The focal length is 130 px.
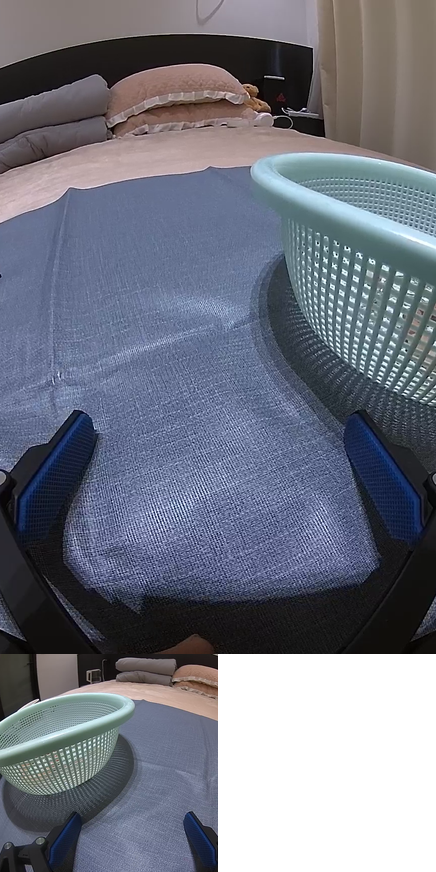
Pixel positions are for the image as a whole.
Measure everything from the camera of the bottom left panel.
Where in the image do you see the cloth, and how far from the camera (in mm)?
(196, 762), 154 mm

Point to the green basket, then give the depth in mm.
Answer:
(56,745), 76 mm

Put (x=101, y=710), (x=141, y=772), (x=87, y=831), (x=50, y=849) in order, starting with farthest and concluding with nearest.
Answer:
(x=101, y=710) → (x=141, y=772) → (x=87, y=831) → (x=50, y=849)

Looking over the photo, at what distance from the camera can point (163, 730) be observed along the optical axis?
0.754ft

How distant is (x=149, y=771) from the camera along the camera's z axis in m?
0.15

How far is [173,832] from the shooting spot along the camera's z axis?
90 mm

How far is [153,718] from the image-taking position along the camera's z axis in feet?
0.92

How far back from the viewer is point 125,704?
0.14 m

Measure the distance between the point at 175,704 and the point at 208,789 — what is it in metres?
0.38

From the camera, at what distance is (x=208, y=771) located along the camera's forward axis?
0.14m

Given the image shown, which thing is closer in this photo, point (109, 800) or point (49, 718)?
point (109, 800)

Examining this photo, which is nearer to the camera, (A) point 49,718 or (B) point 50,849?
(B) point 50,849

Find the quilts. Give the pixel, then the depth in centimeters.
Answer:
(144, 670), 106.1 centimeters

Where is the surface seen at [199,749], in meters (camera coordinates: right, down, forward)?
(0.144, -0.026, 0.177)

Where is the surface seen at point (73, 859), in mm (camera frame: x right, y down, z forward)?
(-32, 75, 82)

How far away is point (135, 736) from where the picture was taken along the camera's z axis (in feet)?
0.71

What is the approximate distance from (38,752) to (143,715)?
0.28 metres

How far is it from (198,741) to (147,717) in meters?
0.13

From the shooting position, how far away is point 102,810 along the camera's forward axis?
0.382ft

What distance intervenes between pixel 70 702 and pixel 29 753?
0.642 ft
